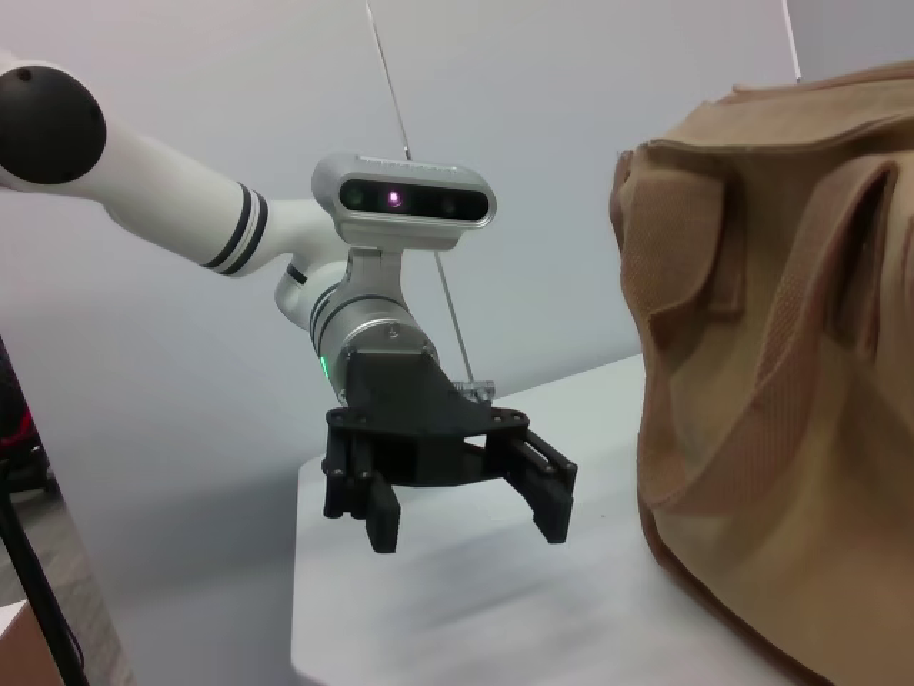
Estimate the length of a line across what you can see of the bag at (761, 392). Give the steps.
Physical span ≈ 23.7 cm
Endpoints: (761, 90), (761, 646)
Span in pixels = 646 − 90 = 556 px
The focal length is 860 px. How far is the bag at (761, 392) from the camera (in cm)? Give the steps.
Distance = focal length × physical span / span in pixels = 860 × 23.7 / 556 = 36.7 cm
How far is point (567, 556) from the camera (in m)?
0.495
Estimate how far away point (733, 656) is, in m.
0.366
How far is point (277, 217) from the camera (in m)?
0.538
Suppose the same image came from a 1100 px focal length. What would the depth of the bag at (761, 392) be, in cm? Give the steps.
Distance = focal length × physical span / span in pixels = 1100 × 23.7 / 556 = 46.9 cm
